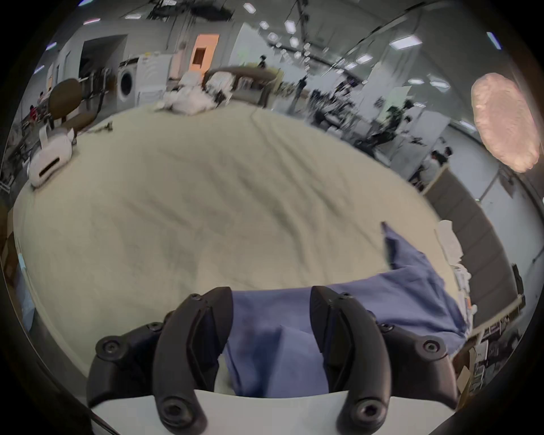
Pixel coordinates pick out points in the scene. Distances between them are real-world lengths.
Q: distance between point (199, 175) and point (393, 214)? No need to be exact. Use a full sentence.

Between point (199, 175) and point (393, 214), the distance is 54 centimeters.

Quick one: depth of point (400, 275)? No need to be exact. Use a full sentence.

Measured from the camera, point (400, 275) is 23 centimeters away.

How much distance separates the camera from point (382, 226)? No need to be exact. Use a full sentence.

The distance from the camera to point (382, 226) comes out to 34 centimeters.

